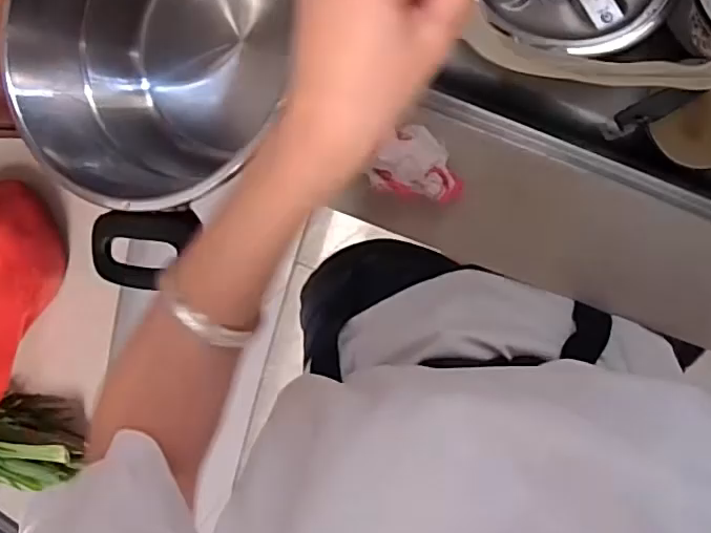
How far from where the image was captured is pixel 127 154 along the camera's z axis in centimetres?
46.6

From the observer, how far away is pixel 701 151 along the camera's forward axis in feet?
1.99

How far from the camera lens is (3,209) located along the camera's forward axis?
0.55m

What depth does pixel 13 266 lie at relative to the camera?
1.637 ft

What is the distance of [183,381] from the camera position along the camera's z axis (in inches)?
12.31

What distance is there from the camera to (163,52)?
1.774 feet

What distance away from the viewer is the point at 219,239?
0.29m

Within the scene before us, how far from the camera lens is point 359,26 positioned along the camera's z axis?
239 mm
